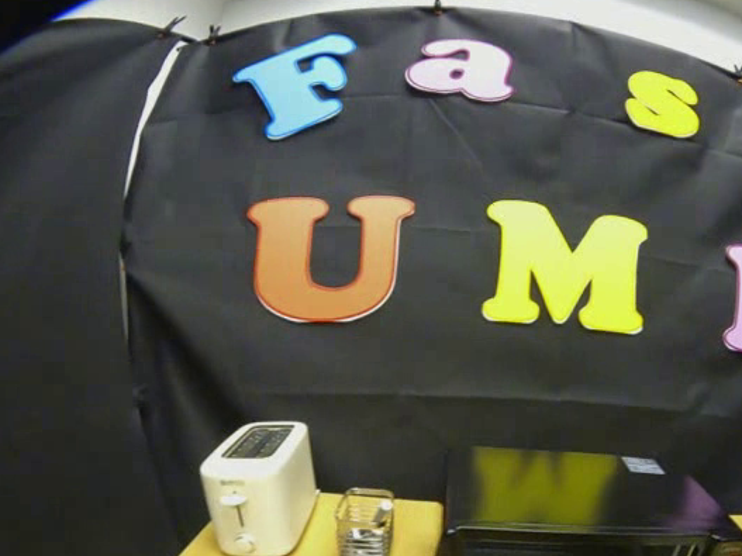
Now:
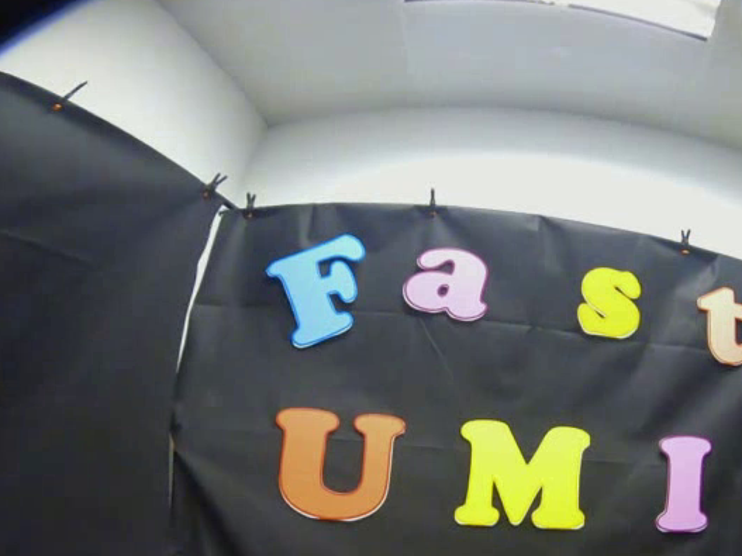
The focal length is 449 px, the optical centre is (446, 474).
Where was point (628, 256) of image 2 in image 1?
[679, 70]
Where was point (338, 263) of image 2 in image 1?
[322, 59]
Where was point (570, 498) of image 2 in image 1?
[626, 296]
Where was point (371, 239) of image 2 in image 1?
[362, 36]
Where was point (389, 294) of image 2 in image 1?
[388, 80]
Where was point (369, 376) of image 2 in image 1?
[366, 158]
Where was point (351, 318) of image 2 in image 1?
[340, 104]
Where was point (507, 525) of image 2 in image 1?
[549, 324]
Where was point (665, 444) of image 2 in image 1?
[733, 251]
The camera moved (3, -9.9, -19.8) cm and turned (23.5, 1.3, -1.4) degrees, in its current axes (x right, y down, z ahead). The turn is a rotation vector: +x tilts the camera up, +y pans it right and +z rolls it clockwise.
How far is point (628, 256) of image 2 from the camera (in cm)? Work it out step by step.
In image 1: (679, 70)
Lens distortion: too large to triangulate
Estimated depth: about 105.6 cm
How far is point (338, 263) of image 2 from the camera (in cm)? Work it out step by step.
In image 1: (322, 59)
Lens distortion: too large to triangulate
Estimated depth: about 102.5 cm
